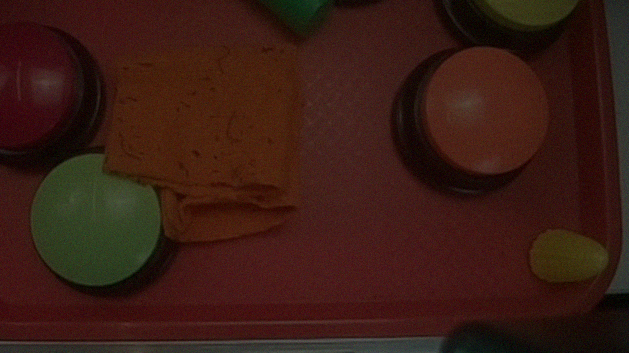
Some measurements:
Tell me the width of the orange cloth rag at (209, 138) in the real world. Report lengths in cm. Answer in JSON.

{"answer_cm": 10.4}

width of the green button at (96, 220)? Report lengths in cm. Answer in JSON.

{"answer_cm": 7.7}

